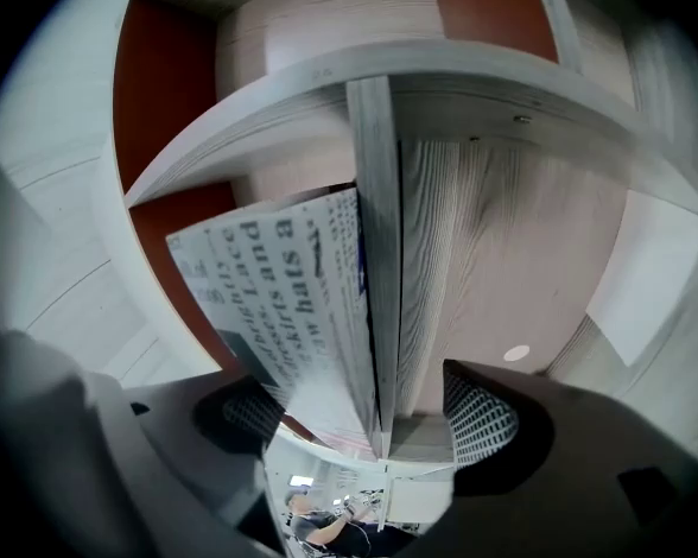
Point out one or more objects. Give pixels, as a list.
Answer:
- book [286, 310]
- grey divider [378, 215]

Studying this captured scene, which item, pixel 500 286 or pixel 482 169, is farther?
pixel 500 286

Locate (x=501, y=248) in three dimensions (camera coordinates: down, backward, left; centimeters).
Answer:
(-3.5, -16.3, -17.4)

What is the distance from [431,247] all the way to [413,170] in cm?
8.3

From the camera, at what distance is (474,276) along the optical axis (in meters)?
0.189

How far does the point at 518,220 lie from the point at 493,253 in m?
0.047

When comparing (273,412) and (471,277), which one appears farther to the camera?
(471,277)

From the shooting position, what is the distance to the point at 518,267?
0.168 meters

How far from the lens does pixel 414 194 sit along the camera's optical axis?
0.159 metres

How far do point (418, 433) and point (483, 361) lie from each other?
0.316m

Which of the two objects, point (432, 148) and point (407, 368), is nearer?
point (432, 148)

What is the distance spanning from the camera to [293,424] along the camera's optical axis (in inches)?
13.53

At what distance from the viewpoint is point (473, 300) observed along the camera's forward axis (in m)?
0.206

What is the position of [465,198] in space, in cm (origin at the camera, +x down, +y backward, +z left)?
(-8.0, -14.8, -11.5)

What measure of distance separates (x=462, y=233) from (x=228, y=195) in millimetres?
286

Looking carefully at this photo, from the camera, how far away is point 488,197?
0.141 metres

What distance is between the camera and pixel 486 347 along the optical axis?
242mm

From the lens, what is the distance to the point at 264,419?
0.209 feet
